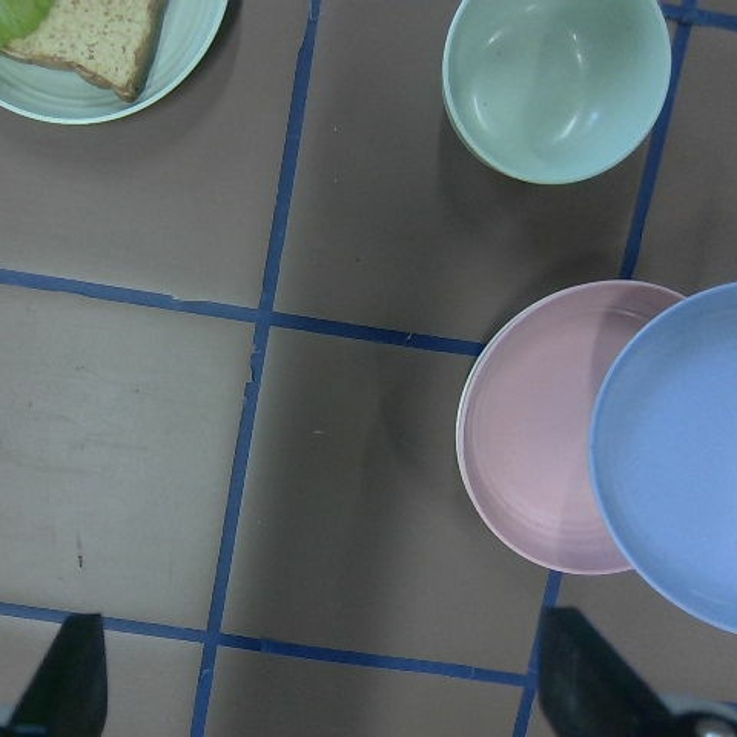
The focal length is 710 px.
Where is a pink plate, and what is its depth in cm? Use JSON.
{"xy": [532, 384], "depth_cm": 49.4}
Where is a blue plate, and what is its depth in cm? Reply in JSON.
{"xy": [668, 436], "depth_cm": 45.7}
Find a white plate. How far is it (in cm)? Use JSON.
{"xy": [48, 95], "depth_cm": 46.3}
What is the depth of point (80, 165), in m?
0.48
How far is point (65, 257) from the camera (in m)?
0.48
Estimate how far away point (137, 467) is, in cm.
50.6
